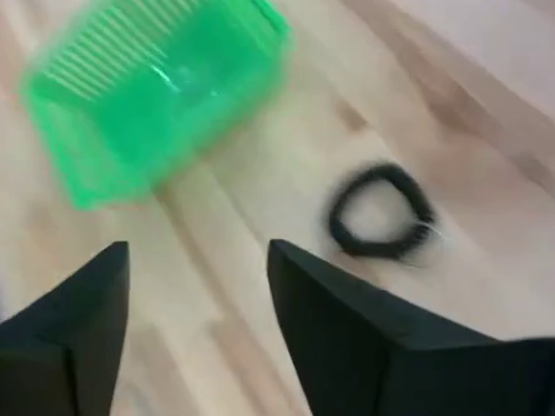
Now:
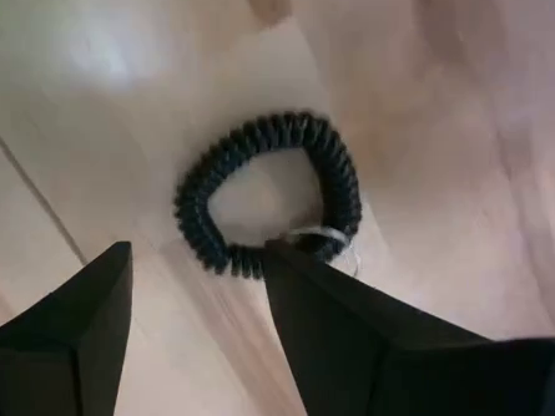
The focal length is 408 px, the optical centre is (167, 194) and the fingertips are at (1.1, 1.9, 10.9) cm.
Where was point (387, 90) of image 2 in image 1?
[431, 150]
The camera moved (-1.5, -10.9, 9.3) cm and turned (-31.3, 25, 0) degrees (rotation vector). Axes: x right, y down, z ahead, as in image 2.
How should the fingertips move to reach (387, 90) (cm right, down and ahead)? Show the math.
In image 1: (431, 150)
Lens distortion: small
Corrected for the turn = (431, 150) rotated by (31.3, -25, 0) degrees = (250, -87)
Disparity in y = -87 - 90 = -177 px
Pixels from centre = -87 - 194 = -281 px
Depth = (focal length · move down - pixels from centre · move ahead) / disparity = (408 · (-10.9) - (-281) · 9.3) / (-177) = (-4447.2 - (-2613.3)) / (-177) = -1833.9 / (-177) = 10.4 cm
Right of the camera = (x - centre x) · depth / focal length = (387 - 167) · 10.4 / 408 = 5.6 cm
Down from the camera = (y - centre y) · depth / focal length = (90 - 194) · 10.4 / 408 = -2.7 cm
Offset = (right, down, depth) - fingertips = (5.6, -2.7, 10.4) - (1.1, 1.9, 10.9) = (4.5, -4.6, -0.5) cm
Between the fingers? no
